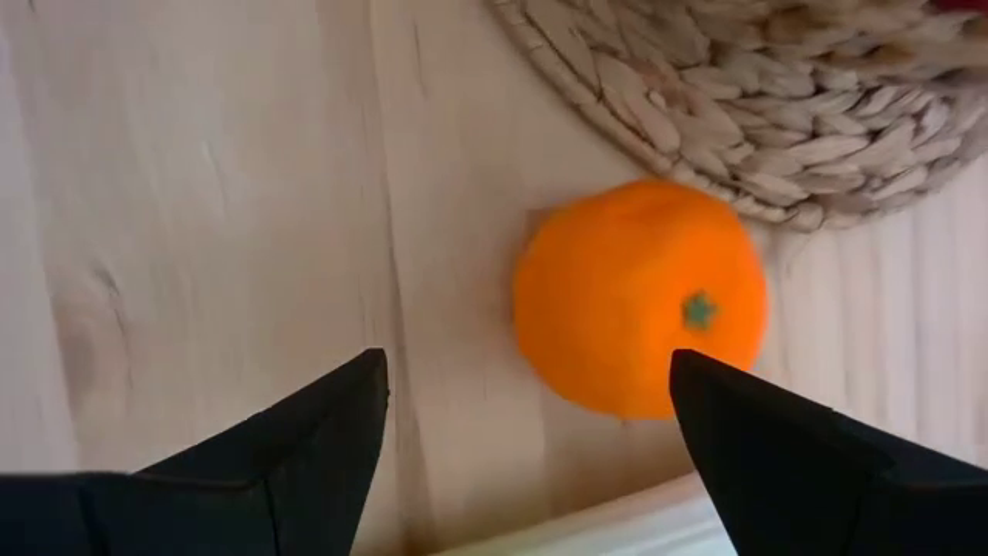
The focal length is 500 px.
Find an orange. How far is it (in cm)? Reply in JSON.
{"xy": [639, 278], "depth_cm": 12.8}
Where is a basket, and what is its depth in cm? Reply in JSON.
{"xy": [797, 105], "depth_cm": 19.7}
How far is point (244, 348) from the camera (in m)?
0.146
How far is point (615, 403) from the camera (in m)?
0.138
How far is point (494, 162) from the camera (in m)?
0.171
